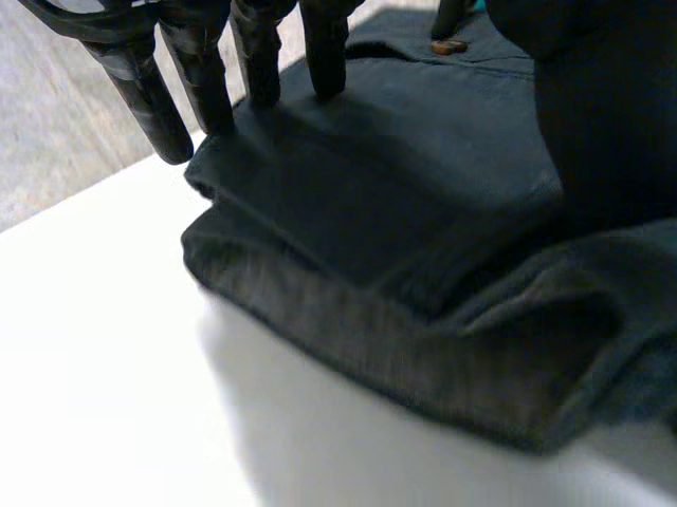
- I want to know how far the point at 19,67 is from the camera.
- 477 millimetres
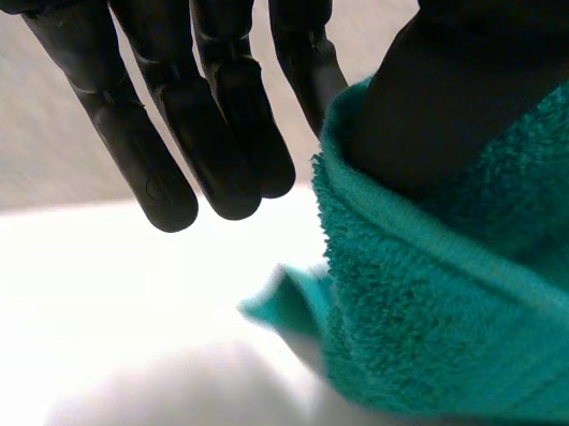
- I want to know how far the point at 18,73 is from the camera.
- 548 millimetres
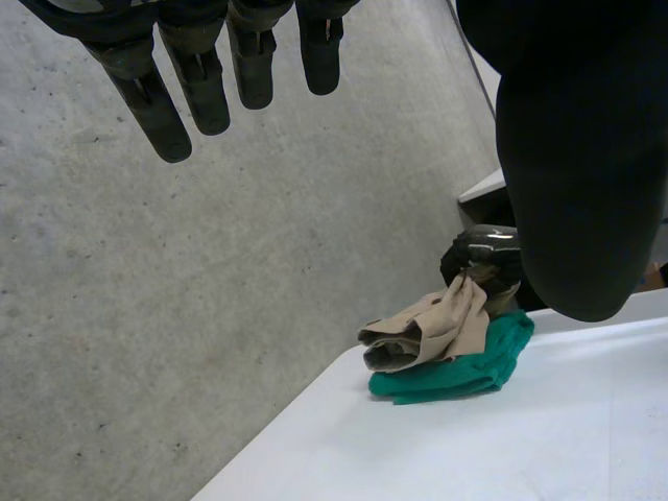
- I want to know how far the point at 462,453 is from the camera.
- 441 millimetres
